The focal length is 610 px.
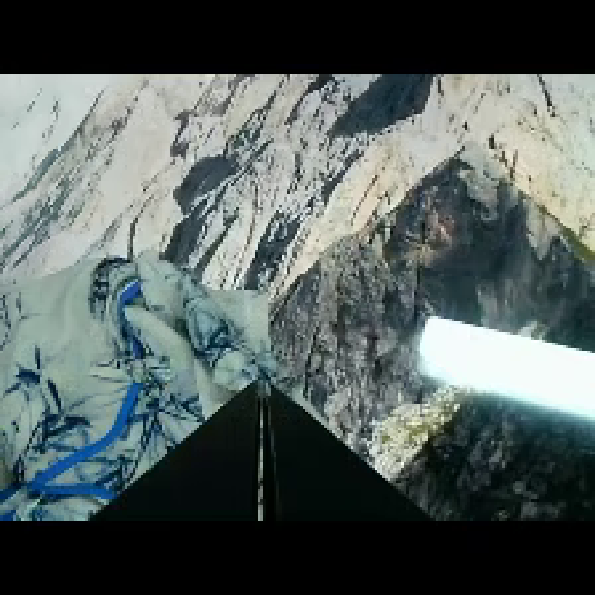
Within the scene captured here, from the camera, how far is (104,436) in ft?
1.640

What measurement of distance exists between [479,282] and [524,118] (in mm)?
181

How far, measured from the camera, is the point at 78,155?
0.703m

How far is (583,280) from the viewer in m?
0.495

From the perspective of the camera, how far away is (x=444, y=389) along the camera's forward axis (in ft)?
1.600

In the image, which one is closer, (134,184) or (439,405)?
(439,405)

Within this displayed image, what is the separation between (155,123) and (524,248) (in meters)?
0.423

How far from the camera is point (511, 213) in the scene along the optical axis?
53.4 cm

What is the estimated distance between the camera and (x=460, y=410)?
47.8 centimetres

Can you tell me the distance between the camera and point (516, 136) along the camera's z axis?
1.863 feet

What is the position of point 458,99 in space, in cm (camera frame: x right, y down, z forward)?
(19.8, -22.8, 60.4)

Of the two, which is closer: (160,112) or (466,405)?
(466,405)

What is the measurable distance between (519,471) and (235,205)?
0.359 metres

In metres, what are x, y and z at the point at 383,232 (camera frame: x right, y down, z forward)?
(0.115, -0.090, 0.559)

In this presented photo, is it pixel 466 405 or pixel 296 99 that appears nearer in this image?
pixel 466 405

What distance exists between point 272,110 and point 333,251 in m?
0.201

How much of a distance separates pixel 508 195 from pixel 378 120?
0.157 meters

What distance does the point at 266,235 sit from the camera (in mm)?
594

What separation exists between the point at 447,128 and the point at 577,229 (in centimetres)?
16.0

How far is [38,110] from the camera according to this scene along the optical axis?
0.747 meters

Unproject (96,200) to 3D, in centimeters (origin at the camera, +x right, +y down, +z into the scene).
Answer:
(-17.7, -14.2, 66.9)
